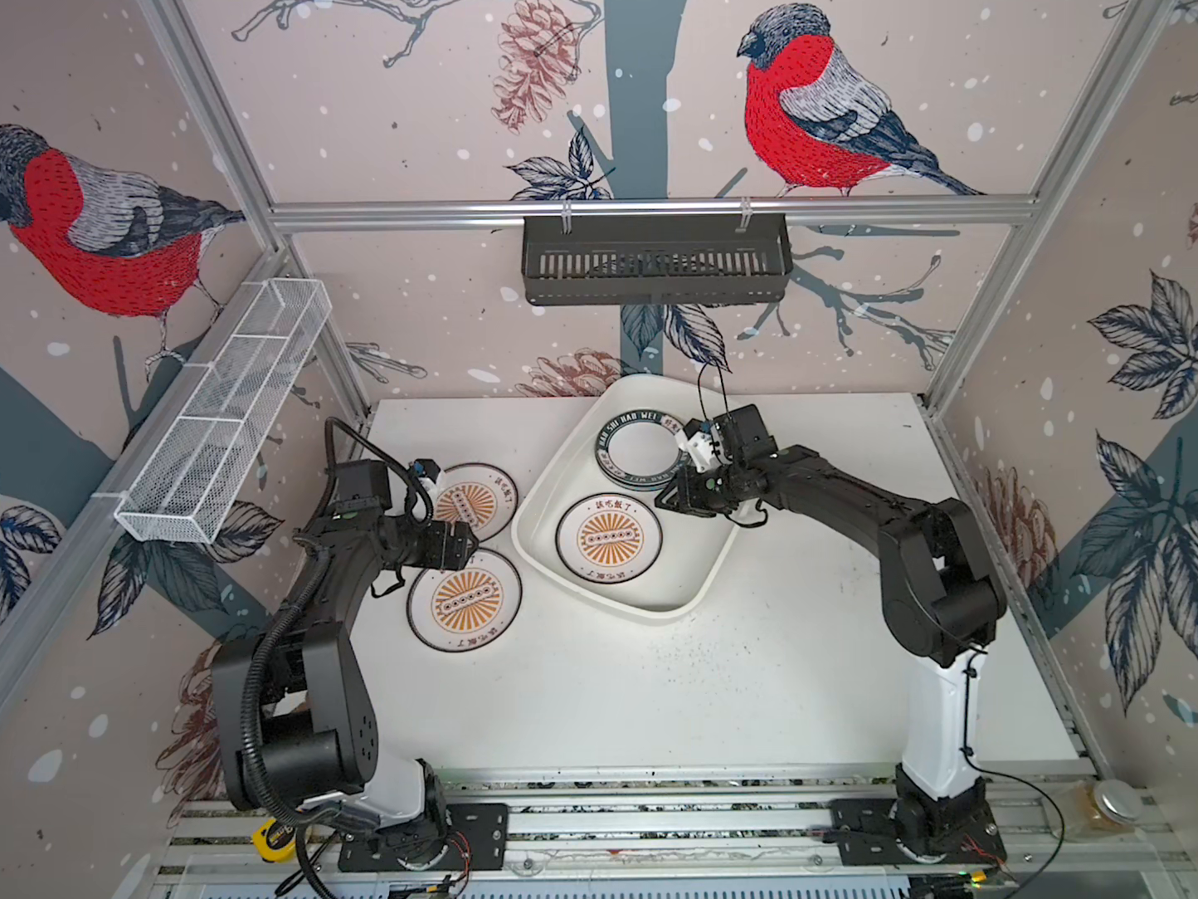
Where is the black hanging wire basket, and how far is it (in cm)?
(602, 265), 106.9 cm
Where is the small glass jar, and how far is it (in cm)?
(1105, 808), 67.3 cm
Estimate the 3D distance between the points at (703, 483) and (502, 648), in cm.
38.8
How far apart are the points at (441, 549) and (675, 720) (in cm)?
39.7
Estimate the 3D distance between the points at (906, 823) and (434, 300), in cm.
104.2
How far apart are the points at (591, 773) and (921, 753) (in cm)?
41.8
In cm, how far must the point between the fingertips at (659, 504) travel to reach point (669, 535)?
8.1
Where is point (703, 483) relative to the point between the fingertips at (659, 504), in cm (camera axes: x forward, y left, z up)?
-9.3, -5.6, 3.8
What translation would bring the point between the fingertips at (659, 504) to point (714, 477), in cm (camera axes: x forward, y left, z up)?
-10.4, -7.1, 4.6
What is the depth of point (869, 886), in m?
0.716
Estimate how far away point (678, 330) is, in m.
1.160
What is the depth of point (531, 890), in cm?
71.9
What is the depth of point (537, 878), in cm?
72.4
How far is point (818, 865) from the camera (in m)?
0.729
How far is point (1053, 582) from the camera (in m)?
0.939
